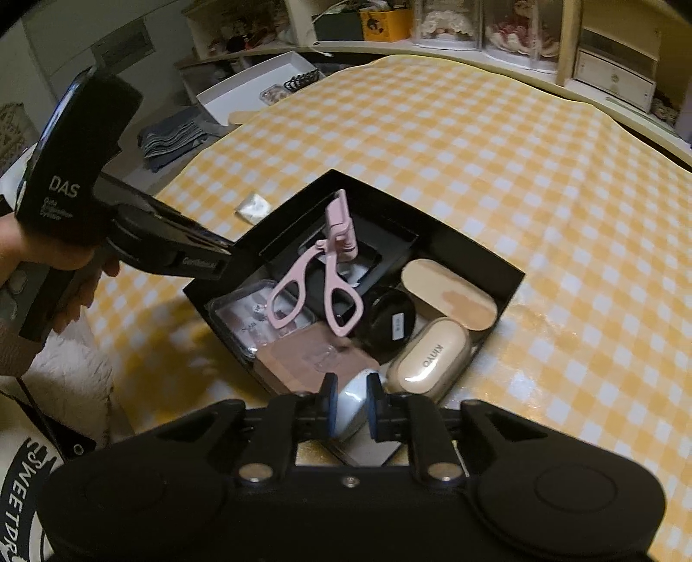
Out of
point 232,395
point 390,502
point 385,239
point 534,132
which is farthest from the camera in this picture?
point 534,132

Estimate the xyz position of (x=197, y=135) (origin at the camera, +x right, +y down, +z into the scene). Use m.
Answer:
(-0.590, -0.620, 0.992)

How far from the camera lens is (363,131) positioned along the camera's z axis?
16.16 inches

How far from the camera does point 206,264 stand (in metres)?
0.176

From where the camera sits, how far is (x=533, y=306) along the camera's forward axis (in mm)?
259

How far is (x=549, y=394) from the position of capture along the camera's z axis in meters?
0.220

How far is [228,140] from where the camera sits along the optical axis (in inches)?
17.98

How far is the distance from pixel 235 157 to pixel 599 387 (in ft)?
1.749

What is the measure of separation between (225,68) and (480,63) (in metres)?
1.112

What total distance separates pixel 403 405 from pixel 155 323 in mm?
312

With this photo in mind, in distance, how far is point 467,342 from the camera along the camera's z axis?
0.716ft

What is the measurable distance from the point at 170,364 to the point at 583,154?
0.561 metres

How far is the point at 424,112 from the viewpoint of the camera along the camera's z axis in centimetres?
41.5

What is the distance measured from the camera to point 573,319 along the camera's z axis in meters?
0.244

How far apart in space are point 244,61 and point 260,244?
110.8 cm

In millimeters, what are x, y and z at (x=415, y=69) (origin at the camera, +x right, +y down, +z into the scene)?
(118, -448, 498)

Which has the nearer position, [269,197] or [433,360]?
[433,360]

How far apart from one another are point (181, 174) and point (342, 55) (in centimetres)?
55.6

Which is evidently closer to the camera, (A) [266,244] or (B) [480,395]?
(B) [480,395]

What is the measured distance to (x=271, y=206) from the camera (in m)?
0.363

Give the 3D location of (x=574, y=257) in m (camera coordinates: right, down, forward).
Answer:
(0.224, -0.044, 0.270)

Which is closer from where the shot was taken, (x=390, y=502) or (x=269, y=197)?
(x=390, y=502)

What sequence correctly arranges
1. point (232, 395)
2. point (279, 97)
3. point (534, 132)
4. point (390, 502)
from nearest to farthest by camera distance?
1. point (390, 502)
2. point (232, 395)
3. point (534, 132)
4. point (279, 97)
